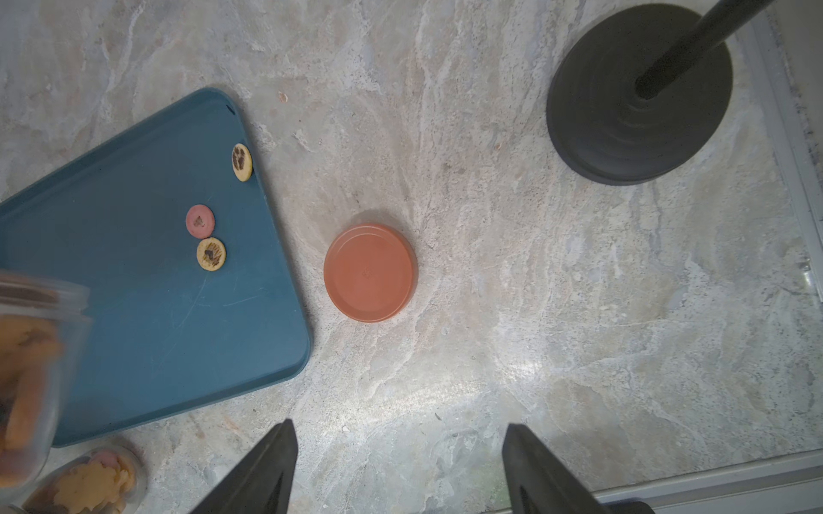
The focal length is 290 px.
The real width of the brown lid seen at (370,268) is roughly 8.4 cm.
